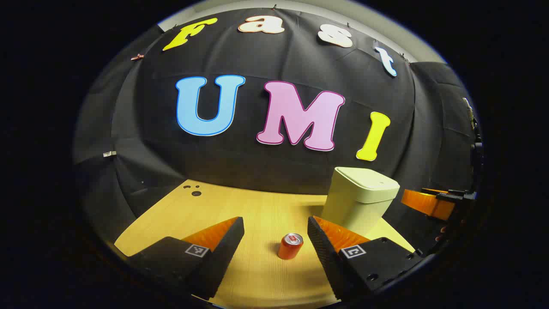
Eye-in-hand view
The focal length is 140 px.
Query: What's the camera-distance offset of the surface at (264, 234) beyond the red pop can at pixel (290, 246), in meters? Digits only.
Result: 0.145
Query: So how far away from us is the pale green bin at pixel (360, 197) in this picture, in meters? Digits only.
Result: 0.291
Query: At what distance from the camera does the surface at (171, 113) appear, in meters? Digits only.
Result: 0.490
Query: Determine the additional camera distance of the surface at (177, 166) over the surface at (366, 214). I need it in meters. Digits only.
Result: 0.313
